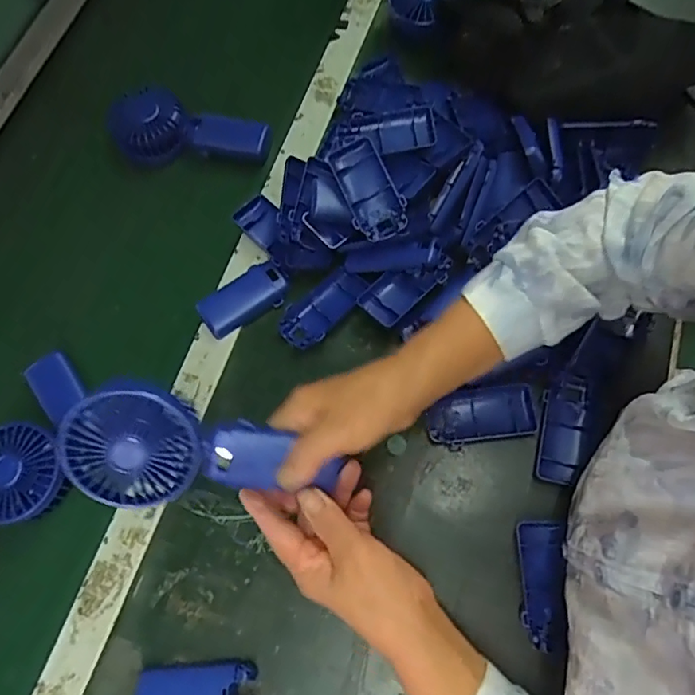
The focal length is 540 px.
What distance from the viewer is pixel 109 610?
45.6 cm

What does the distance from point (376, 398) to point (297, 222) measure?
0.216m

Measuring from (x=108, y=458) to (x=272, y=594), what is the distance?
19.3cm

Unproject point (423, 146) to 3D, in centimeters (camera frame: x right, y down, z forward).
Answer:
(7.1, -18.8, 50.8)

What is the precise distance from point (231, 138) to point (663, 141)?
0.462 m

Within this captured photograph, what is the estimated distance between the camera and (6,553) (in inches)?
19.45

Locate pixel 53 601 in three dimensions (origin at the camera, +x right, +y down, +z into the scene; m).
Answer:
(-0.264, 0.228, 0.489)

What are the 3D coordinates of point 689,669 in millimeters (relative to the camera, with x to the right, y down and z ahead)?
(162, 153, 258)

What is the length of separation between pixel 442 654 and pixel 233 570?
200 mm

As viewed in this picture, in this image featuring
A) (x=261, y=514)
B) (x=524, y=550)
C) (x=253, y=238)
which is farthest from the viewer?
(x=253, y=238)

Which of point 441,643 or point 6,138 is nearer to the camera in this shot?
point 441,643

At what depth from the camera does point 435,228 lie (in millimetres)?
505

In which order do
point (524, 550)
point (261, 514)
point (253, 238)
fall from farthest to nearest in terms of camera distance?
1. point (253, 238)
2. point (524, 550)
3. point (261, 514)

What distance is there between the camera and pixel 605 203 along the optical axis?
0.378m

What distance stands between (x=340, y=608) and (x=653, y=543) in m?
0.190

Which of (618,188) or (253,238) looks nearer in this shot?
(618,188)

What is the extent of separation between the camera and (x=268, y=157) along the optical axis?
592mm

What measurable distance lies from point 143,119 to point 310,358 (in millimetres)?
316

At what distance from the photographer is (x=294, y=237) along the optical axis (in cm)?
51.0

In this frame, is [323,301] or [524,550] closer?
[524,550]

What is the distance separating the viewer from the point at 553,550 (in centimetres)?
43.6

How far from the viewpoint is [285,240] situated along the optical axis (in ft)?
1.680

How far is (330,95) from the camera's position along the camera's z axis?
23.43 inches
